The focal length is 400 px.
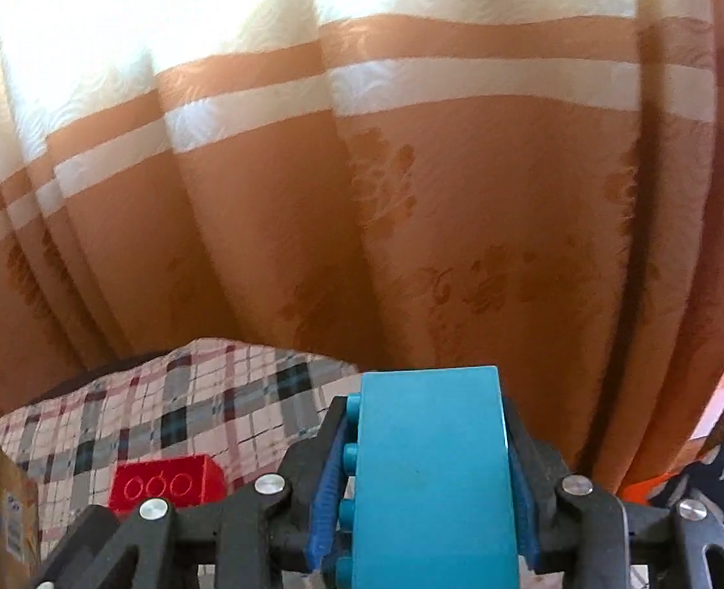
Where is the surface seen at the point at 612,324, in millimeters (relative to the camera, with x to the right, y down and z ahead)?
(212, 25, 292)

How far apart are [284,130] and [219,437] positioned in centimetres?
24.4

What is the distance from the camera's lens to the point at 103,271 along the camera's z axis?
351mm

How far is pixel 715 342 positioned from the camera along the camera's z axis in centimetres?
23.1

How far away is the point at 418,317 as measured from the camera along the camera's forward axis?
0.325m

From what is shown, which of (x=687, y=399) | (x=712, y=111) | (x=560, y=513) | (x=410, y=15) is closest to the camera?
(x=560, y=513)

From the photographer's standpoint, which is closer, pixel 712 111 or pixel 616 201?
pixel 712 111

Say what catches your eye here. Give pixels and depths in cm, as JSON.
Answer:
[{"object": "turquoise plastic building brick", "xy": [434, 482], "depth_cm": 8.5}]

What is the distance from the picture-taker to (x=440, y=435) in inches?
3.66

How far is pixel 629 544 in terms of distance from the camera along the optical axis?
54 mm

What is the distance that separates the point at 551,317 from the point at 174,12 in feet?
1.373

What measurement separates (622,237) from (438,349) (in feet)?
0.604

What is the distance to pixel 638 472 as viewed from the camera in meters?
0.339

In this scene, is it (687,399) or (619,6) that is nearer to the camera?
(619,6)

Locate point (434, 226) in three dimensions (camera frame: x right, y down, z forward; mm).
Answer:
(53, -51, 294)

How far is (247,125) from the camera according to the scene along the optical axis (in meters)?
0.284

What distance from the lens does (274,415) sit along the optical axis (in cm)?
20.6

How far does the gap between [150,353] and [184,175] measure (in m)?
0.139
